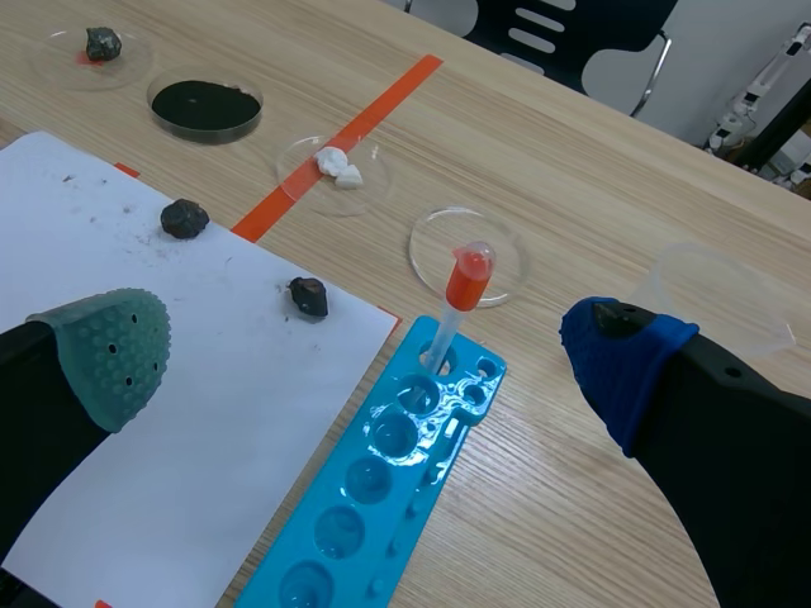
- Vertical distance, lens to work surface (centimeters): 27.5
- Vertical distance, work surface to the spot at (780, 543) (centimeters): 21.6
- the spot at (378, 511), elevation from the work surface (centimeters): 7.2
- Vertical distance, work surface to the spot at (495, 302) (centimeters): 0.0
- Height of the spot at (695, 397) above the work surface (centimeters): 21.2
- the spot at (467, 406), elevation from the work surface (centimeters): 7.2
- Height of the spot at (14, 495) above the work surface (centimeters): 18.5
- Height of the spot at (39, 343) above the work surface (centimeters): 19.8
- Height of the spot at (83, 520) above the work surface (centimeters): 0.0
